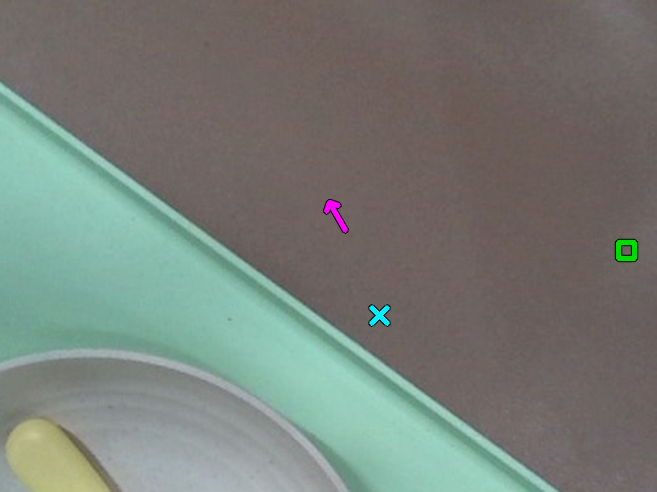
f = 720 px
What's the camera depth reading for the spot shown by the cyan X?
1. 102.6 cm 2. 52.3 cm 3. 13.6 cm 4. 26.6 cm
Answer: 4. 26.6 cm
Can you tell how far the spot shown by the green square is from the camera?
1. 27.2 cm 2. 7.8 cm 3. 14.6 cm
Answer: 1. 27.2 cm
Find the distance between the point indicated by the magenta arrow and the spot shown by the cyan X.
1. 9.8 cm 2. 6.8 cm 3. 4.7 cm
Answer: 3. 4.7 cm
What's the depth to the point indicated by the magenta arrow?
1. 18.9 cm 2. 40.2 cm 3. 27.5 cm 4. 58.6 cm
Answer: 3. 27.5 cm
